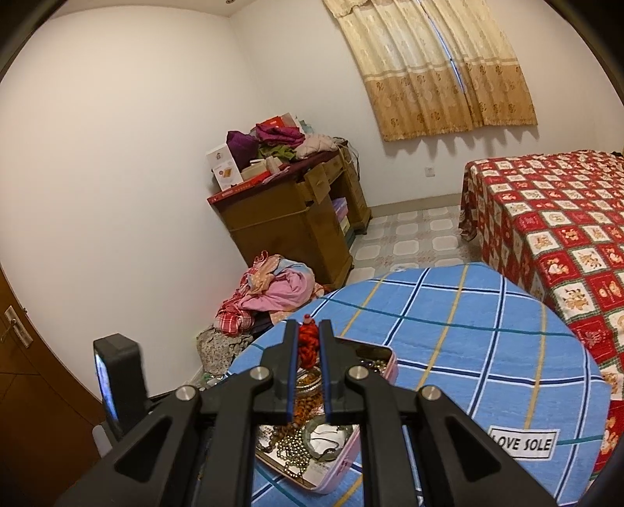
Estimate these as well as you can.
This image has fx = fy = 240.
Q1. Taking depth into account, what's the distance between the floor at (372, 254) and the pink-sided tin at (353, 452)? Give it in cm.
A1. about 161 centimetres

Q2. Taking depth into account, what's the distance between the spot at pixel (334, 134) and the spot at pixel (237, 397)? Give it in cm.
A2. about 226 centimetres

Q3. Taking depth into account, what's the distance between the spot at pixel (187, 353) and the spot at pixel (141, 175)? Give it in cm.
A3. about 96 centimetres

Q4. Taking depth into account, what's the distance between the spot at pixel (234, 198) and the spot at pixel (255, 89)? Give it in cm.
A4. about 133 centimetres

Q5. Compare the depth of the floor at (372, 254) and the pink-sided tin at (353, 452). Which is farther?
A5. the floor

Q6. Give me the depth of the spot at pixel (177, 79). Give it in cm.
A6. about 105 centimetres

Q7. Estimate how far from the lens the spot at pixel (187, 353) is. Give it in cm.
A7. about 111 centimetres

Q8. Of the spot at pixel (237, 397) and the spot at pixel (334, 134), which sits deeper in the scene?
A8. the spot at pixel (334, 134)

